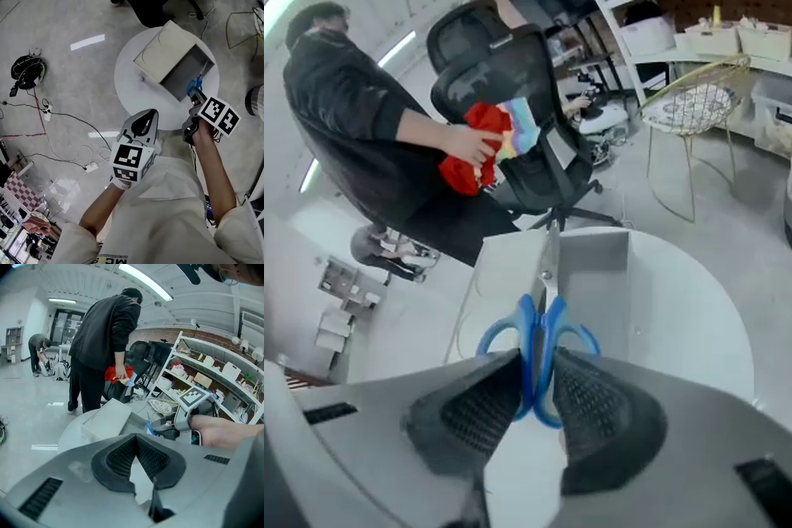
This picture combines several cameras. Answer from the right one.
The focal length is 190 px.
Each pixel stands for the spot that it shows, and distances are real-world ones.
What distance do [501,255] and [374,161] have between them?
367mm

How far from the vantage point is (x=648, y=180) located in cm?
101.6

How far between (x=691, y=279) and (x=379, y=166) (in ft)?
1.99

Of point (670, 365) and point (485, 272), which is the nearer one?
point (670, 365)

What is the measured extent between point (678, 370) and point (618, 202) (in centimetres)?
112.4

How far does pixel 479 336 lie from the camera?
0.866ft

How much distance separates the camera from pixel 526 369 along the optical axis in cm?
9.8

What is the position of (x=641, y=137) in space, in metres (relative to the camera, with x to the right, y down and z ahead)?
(0.896, -1.006, 1.195)

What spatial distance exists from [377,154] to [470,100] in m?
0.30

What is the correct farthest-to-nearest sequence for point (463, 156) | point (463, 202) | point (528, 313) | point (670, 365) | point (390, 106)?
1. point (463, 202)
2. point (463, 156)
3. point (390, 106)
4. point (670, 365)
5. point (528, 313)

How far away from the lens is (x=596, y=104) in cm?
124.5

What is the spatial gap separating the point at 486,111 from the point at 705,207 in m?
1.08

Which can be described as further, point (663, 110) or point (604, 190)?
point (604, 190)

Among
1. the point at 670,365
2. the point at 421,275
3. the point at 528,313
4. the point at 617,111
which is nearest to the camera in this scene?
the point at 528,313

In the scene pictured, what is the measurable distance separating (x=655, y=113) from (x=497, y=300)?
3.216ft

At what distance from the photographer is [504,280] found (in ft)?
0.93

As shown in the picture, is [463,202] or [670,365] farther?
[463,202]

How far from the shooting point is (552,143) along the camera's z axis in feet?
2.10

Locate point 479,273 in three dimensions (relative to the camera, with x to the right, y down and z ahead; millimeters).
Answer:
(-83, 18, 327)

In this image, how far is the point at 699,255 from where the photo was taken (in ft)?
2.28

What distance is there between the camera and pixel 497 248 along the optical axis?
32.7 centimetres

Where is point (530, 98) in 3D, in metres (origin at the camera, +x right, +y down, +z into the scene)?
(0.001, -0.560, 0.522)

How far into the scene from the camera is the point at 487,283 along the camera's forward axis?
1.000 feet
